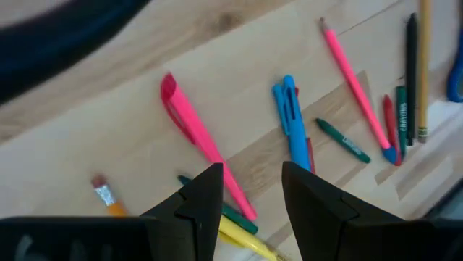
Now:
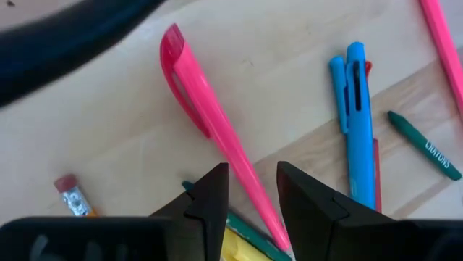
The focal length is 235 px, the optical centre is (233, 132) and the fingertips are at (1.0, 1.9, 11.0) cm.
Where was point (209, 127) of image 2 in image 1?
[195, 138]
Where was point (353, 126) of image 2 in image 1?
[292, 130]
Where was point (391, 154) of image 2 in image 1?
[321, 148]
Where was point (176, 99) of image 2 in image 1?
[172, 120]
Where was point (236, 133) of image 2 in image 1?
[213, 140]
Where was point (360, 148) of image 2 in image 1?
[298, 145]
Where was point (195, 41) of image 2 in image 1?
[182, 81]
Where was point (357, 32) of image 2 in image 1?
[289, 67]
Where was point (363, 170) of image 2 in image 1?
[302, 159]
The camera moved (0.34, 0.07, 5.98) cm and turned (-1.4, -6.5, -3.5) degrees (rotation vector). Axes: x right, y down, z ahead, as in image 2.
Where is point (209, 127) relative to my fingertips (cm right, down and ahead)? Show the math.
Match in image 1: (195, 138)
Lens distortion: small, but there's too little parallax to triangulate reliably
Depth ≈ 11.7 cm
Right of the camera = (x − centre x) × depth ÷ focal length = (209 − 233) × 11.7 ÷ 235 = -1.2 cm
Down from the camera = (y − centre y) × depth ÷ focal length = (127 − 132) × 11.7 ÷ 235 = -0.2 cm
Offset = (right, down, depth) − fingertips = (-1.2, -0.2, 11.7) − (1.0, 1.9, 11.0) = (-2.2, -2.1, 0.7) cm
If I closed now, would that point be between the fingertips? maybe
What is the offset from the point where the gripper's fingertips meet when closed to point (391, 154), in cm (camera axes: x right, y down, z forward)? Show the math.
Match in image 1: (321, 148)
Lens distortion: small
With the camera's turn undone = (321, 148) rotated by (1.4, 6.5, 3.5) degrees = (352, 149)
Shift in x = 352 − 391 = -39 px
Pixels from centre = 352 − 233 = 119 px
Depth = (focal length × move right − pixels from centre × move ahead) ÷ shift = (235 × 0.34 − 119 × 5.98) ÷ (-39) = (79.9 − 711.62) ÷ (-39) = -631.72 ÷ (-39) = 16.2 cm
Right of the camera ≈ 11.1 cm
Down from the camera ≈ 1.5 cm
Offset = (right, down, depth) − fingertips = (11.1, 1.5, 16.2) − (1.0, 1.9, 11.0) = (10.1, -0.4, 5.2) cm
If I closed now, would that point be between the fingertips? no
